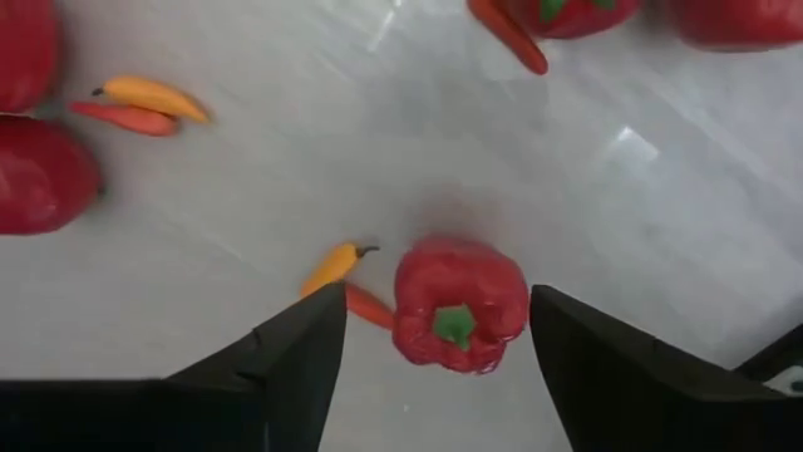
Measured along the approach axis, the fingertips are short of the red bell pepper by 0.068 m.
With the gripper as reference, the red bell pepper sits to the right.
